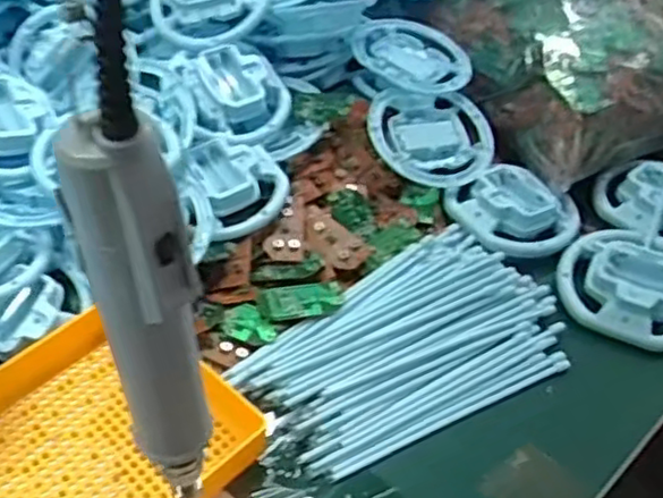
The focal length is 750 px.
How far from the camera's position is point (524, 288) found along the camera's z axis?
554mm

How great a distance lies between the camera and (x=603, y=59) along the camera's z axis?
23.89 inches

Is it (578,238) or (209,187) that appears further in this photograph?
(578,238)

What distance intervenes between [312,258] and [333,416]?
0.127 m

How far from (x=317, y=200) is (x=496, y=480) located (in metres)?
0.240

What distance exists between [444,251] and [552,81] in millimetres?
161

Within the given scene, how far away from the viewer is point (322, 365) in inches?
19.66

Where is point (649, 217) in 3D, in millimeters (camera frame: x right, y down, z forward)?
(236, -23, 589)

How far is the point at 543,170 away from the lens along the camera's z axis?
0.615m

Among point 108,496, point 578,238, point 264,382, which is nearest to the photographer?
point 108,496

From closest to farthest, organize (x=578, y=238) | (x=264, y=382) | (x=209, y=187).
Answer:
1. (x=264, y=382)
2. (x=209, y=187)
3. (x=578, y=238)

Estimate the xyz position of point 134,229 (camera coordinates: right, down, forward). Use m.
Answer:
(-0.059, -0.006, 0.221)

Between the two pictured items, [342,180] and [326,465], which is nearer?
[326,465]

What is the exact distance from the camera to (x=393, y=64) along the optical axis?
25.50 inches

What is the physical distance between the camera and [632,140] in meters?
0.607

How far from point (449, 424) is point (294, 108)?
28.1 centimetres

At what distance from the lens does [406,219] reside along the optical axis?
59.7 centimetres

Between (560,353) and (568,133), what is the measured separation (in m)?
0.176

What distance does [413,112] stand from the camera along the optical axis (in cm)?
63.4

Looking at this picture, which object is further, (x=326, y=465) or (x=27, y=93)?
(x=27, y=93)

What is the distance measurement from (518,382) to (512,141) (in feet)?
0.723

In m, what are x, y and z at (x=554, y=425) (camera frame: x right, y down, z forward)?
(0.146, 0.117, 0.506)

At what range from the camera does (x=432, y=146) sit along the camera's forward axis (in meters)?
0.626
